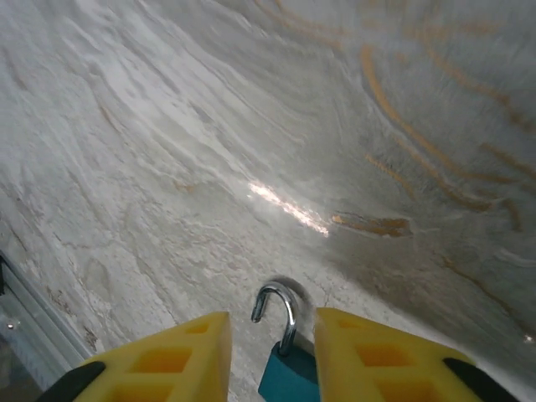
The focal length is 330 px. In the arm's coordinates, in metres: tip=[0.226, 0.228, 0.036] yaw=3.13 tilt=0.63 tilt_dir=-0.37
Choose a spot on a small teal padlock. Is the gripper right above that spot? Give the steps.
Small teal padlock: at (289, 380)
Spot straight below the gripper: (316, 286)
Offset right in the picture ~ -0.006 m
Offset up in the picture ~ -0.036 m
Picture right, in the arm's axes = (cos(yaw), sin(yaw)) = (cos(3.13), sin(3.13)) = (-1.000, 0.012)
Picture up, in the arm's axes = (-sin(yaw), cos(yaw)) = (-0.012, -1.000)
Move = offset right * picture right + offset up * picture up = -0.006 * (-1.000, 0.012) + (-0.036) * (-0.012, -1.000) = (0.006, 0.036) m
Target = tip + move = (0.226, 0.228) + (0.006, 0.036) = (0.232, 0.264) m
Distance to move = sqrt(0.006**2 + 0.036**2) = 0.036 m
Lined up (within 0.02 m)? 0.036 >= 0.02, so no
